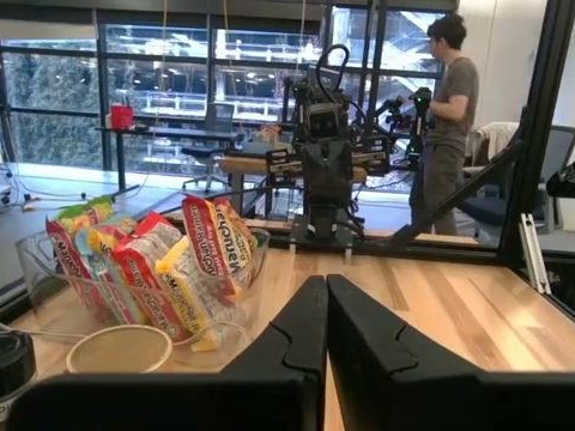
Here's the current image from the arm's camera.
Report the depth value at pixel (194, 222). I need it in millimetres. 409 millimetres.
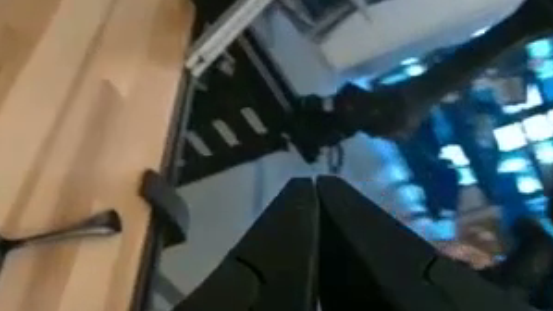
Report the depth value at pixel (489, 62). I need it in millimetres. 721 millimetres.
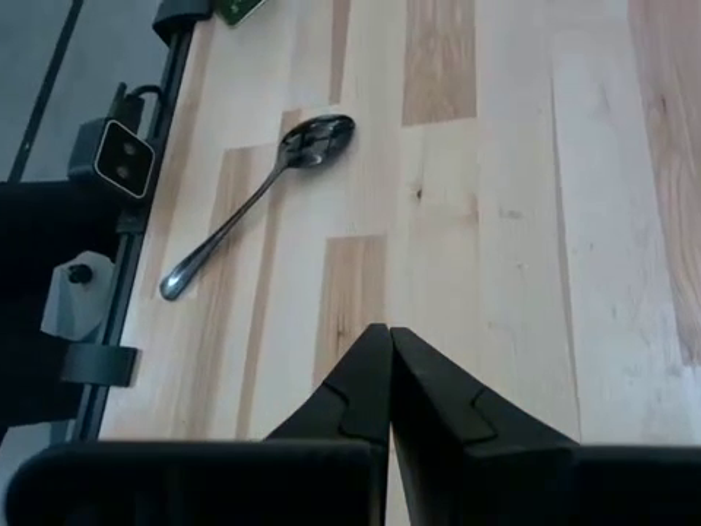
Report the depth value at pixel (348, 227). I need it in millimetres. 287 millimetres.
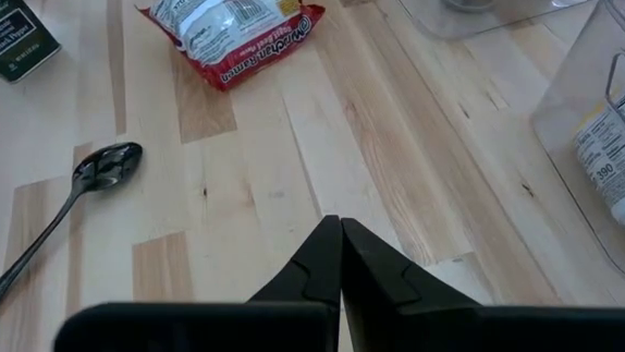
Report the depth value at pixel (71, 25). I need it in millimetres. 359 millimetres.
